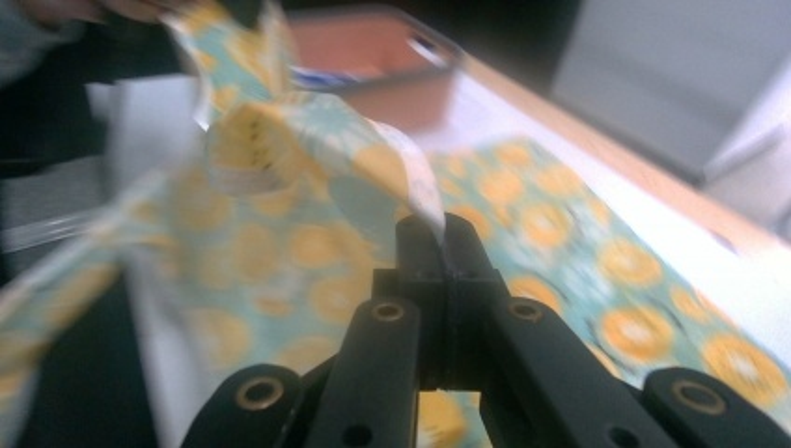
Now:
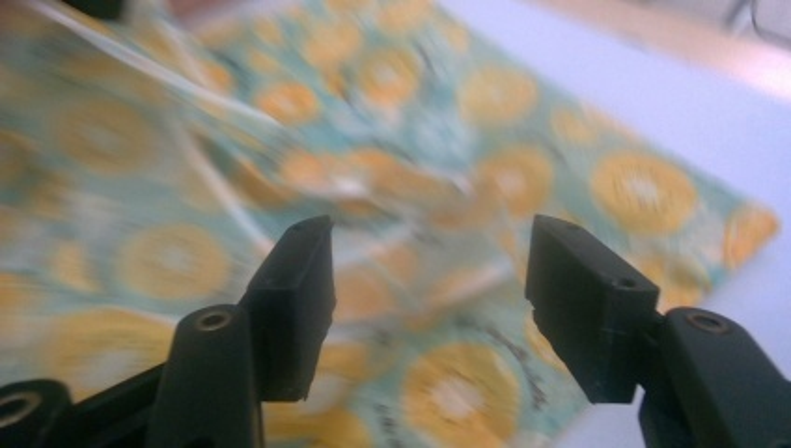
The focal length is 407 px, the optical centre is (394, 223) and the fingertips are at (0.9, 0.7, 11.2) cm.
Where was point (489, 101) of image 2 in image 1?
[623, 266]
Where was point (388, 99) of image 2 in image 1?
[544, 243]
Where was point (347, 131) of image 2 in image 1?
[515, 259]
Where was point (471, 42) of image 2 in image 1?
[610, 219]
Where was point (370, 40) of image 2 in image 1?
[531, 193]
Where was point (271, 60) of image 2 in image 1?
[454, 186]
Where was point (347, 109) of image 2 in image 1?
[513, 240]
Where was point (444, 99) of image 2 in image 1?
[587, 255]
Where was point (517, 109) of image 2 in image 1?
[645, 278]
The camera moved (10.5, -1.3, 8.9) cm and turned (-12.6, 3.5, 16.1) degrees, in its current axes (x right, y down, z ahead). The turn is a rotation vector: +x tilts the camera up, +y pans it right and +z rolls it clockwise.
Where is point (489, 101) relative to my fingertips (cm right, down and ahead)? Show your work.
Match in image 1: (623, 266)
Lens distortion: small
Without the rotation = (623, 266) rotated by (12.6, -3.5, -16.1) degrees = (586, 116)
Disparity in x = 586 − 489 = 97 px
Pixels from centre = 586 − 394 = 192 px
Depth = (focal length × move right − pixels from centre × move ahead) ÷ disparity = (407 × 10.5 − 192 × 8.9) ÷ 97 = (4273.5 − 1708.8) ÷ 97 = 2564.7 ÷ 97 = 26.4 cm
Right of the camera = (x − centre x) × depth ÷ focal length = (489 − 394) × 26.4 ÷ 407 = 6.2 cm
Down from the camera = (y − centre y) × depth ÷ focal length = (101 − 223) × 26.4 ÷ 407 = -7.9 cm
From the fingertips = (right, down, depth) − fingertips = (6.2, -7.9, 26.4) − (0.9, 0.7, 11.2) = (5.3, -8.6, 15.2) cm
Is that point where the fingertips would close? no
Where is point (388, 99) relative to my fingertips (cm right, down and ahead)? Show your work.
Match in image 1: (544, 243)
Lens distortion: small
Without the rotation = (544, 243) rotated by (12.6, -3.5, -16.1) degrees = (507, 115)
Disparity in x = 507 − 388 = 119 px
Pixels from centre = 507 − 394 = 113 px
Depth = (focal length × move right − pixels from centre × move ahead) ÷ disparity = (407 × 10.5 − 113 × 8.9) ÷ 119 = (4273.5 − 1005.7) ÷ 119 = 3267.8 ÷ 119 = 27.5 cm
Right of the camera = (x − centre x) × depth ÷ focal length = (388 − 394) × 27.5 ÷ 407 = -0.4 cm
Down from the camera = (y − centre y) × depth ÷ focal length = (99 − 223) × 27.5 ÷ 407 = -8.4 cm
From the fingertips = (right, down, depth) − fingertips = (-0.4, -8.4, 27.5) − (0.9, 0.7, 11.2) = (-1.3, -9.1, 16.3) cm
Is that point where the fingertips would close? no
